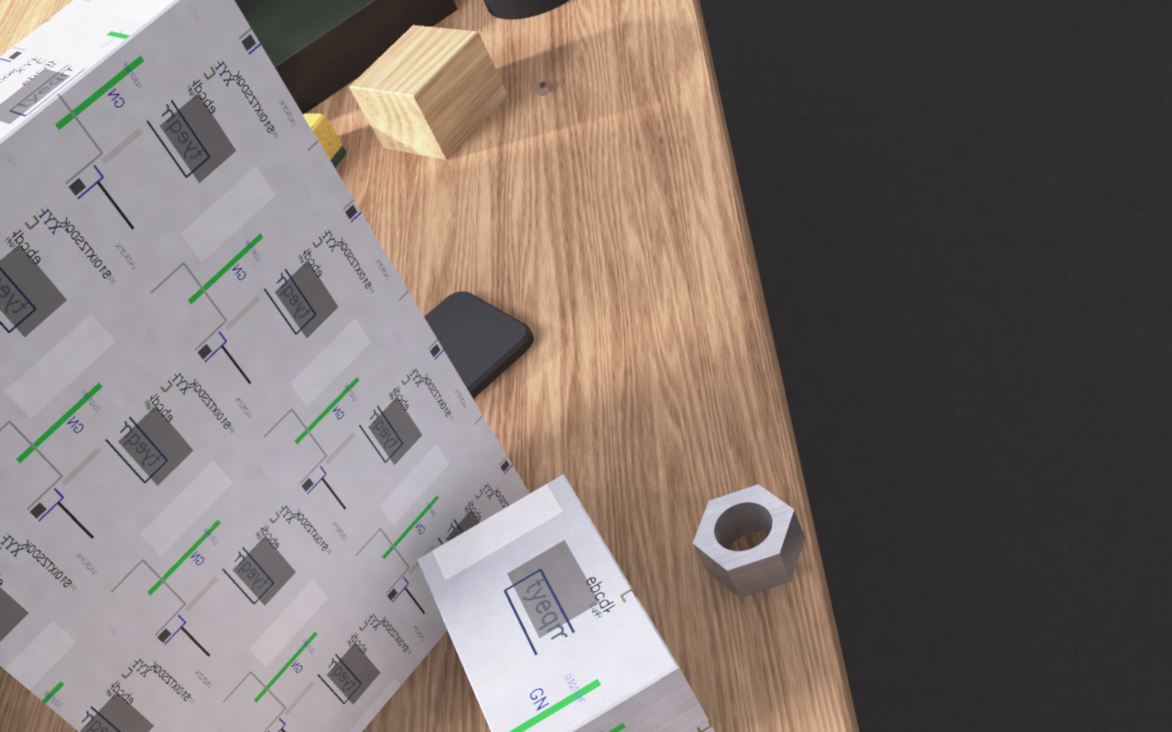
Prompt: What's the additional depth of the block at (429, 91) compared with the point at (194, 643)? Use a full sentence.
Response: Behind the point at (194, 643), at a greater camera distance, sits the block at (429, 91), by 34.8 centimetres.

Prompt: Find the distance between the nut at (755, 561) and the camera. Use a full sentence.
Response: Along the camera's viewing axis, the nut at (755, 561) is 54.0 centimetres out.

Prompt: the depth at the point at (339, 576)? Use a full sentence.
Response: The depth of the point at (339, 576) is 54.1 centimetres.

Prompt: Estimate depth: the point at (46, 715). Use a full sentence.
Response: In camera coordinates, the point at (46, 715) has a depth of 64.8 centimetres.

Prompt: What is the depth value of the point at (150, 664)? Use a full sentence.
Response: The distance between the lens and the point at (150, 664) is 48.5 centimetres.

Prompt: Find the depth of the point at (1025, 584). Use a full sentence.
Response: Relative to the camera, the point at (1025, 584) sits at a depth of 126.7 centimetres.

Prompt: Could you work out the distance between the nut at (755, 561) and the block at (429, 91)? Use a full sentence.
Response: In the real scene, the nut at (755, 561) and the block at (429, 91) are separated by 43.0 centimetres, point to point.

